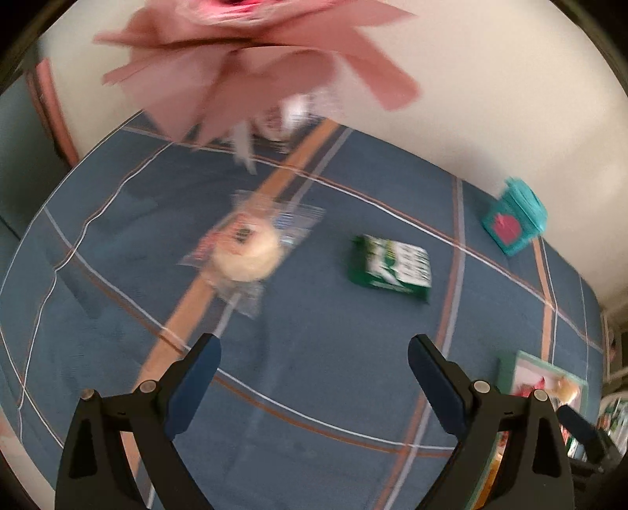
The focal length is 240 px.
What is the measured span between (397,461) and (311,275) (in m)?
0.191

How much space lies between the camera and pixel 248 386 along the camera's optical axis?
0.556ft

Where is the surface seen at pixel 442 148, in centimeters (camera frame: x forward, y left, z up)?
(31.3, -20.9, 19.5)

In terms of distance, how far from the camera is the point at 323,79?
116 millimetres

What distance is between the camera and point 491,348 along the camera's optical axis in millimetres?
206

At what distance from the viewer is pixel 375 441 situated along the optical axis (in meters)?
0.160

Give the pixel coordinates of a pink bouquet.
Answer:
(255,59)

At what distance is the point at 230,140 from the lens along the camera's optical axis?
11.56 inches

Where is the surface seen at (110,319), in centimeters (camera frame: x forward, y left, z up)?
(16.8, 19.5, -4.8)

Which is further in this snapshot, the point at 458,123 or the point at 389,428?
the point at 458,123

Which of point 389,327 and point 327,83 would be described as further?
point 389,327

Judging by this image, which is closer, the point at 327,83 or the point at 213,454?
the point at 327,83

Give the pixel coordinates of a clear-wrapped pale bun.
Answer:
(245, 251)

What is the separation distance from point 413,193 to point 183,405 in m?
0.320

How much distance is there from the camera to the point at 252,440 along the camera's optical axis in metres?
0.150

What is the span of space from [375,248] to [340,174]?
0.124 m

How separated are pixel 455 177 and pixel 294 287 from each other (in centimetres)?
32.6

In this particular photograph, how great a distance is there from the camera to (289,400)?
0.555ft

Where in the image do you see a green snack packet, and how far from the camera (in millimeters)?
(393, 267), 205 millimeters

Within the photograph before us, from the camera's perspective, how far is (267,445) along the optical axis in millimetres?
150
